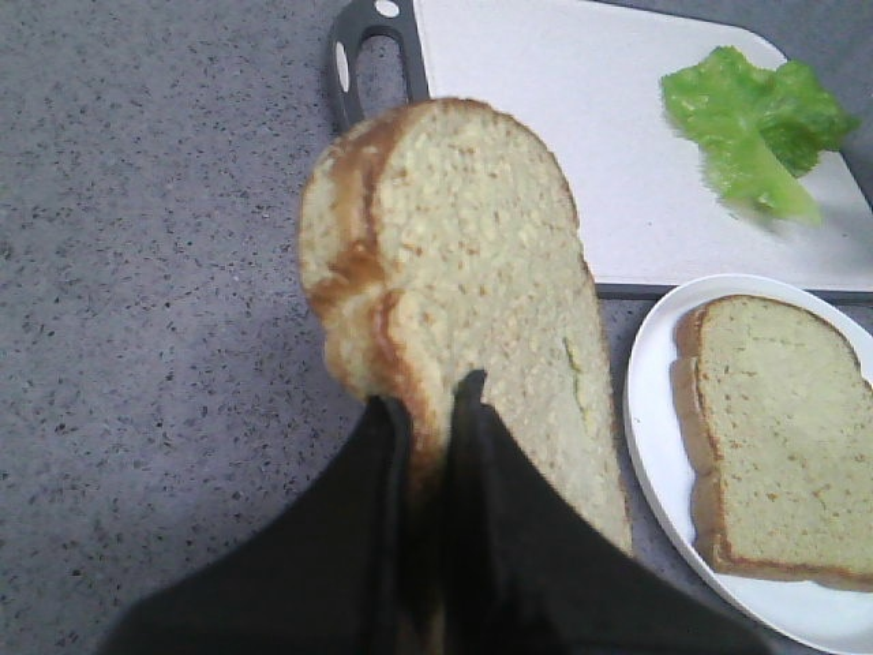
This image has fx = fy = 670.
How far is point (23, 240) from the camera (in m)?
0.282
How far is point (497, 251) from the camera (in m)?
0.145
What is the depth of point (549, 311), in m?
0.159
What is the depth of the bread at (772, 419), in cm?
34.6
